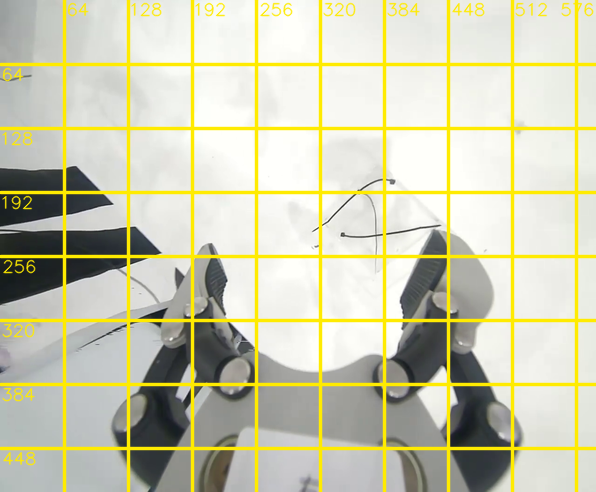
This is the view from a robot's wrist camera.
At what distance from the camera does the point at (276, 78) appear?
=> ~21.0 cm
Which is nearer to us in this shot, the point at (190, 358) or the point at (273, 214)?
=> the point at (190, 358)
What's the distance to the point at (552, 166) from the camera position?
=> ~16.8 cm
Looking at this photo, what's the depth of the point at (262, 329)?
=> ~30.9 cm
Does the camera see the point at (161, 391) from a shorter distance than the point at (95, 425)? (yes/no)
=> yes
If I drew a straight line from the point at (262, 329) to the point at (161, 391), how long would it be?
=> ~26.2 cm
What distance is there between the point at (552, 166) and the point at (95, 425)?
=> ~54.3 cm
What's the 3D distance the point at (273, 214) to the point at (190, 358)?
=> ~19.4 cm
